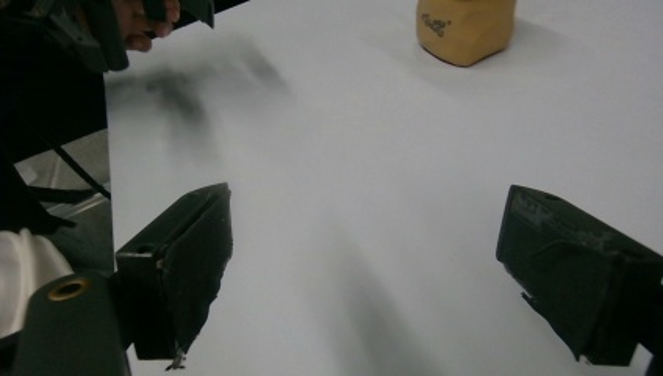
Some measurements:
point <502, 284> or point <512, 182> nearer camera ... point <502, 284>
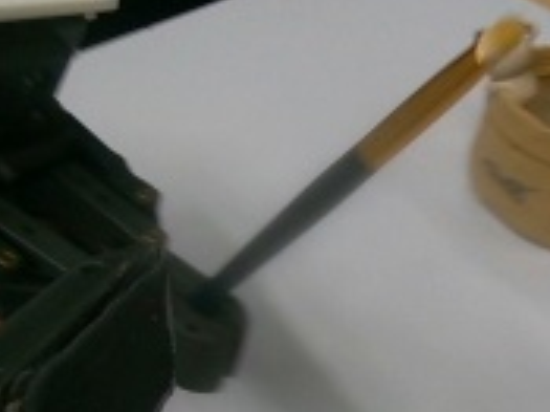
point <425, 328> or point <121, 246> nearer camera ... point <121, 246>
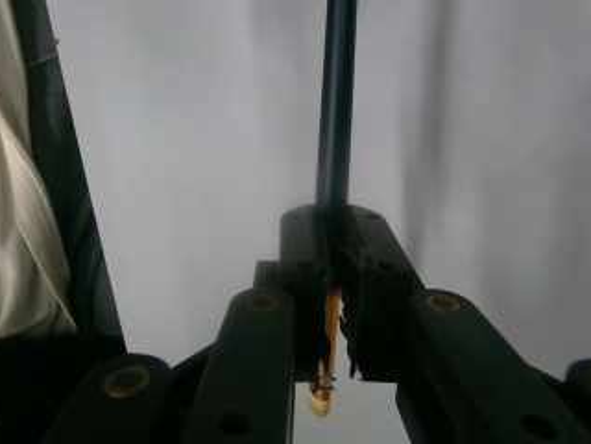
point <436, 93> or point <45, 306> nearer camera ... point <436, 93>
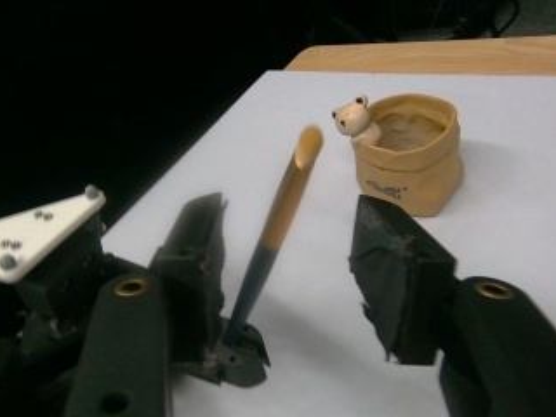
point <503, 231> or point <157, 158> nearer camera ... point <503, 231>
